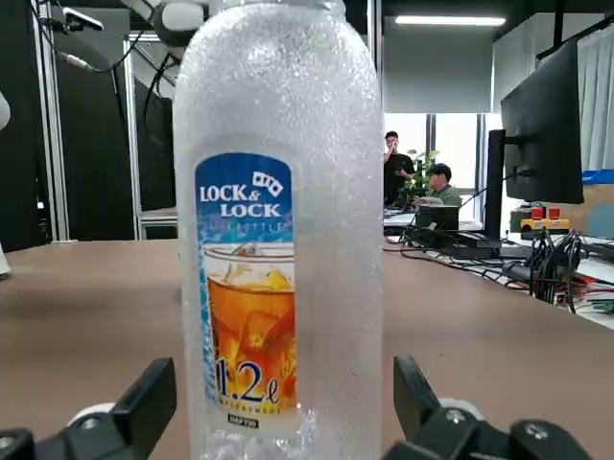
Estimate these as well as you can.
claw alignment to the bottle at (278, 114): left: 0.1 centimeters, then up: 9.7 centimeters
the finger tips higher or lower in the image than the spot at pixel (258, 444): higher
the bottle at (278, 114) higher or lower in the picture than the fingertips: higher
